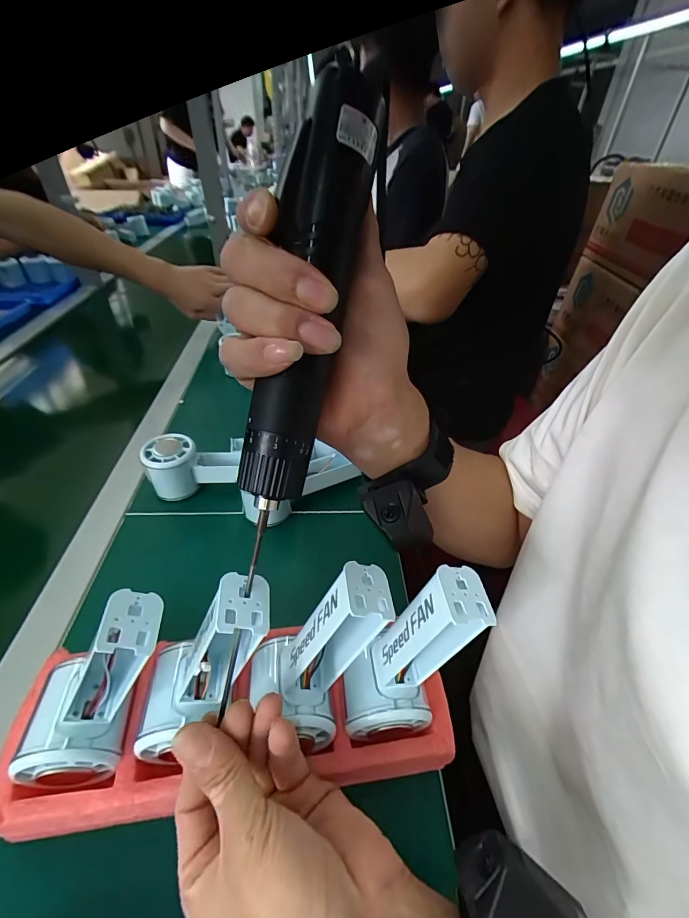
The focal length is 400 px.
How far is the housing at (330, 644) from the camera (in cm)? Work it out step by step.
Edges: (380, 568), (297, 732)
Actual size across the view ~ 11.0 cm
Size in pixels = sqrt((380 - 297)**2 + (732 - 568)**2) = 184 px
Depth = focal length * actual size / size in pixels = 400 * 11.0 / 184 = 23.9 cm
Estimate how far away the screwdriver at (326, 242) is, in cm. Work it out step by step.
Edges: (378, 58), (243, 595)
Actual size across the view ~ 25.5 cm
Size in pixels = sqrt((378 - 243)**2 + (595 - 58)**2) = 554 px
Depth = focal length * actual size / size in pixels = 400 * 25.5 / 554 = 18.4 cm
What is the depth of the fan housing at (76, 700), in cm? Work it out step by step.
Edges: (135, 591), (52, 787)
Actual size across the view ~ 12.0 cm
Size in pixels = sqrt((135 - 52)**2 + (787 - 591)**2) = 213 px
Depth = focal length * actual size / size in pixels = 400 * 12.0 / 213 = 22.5 cm
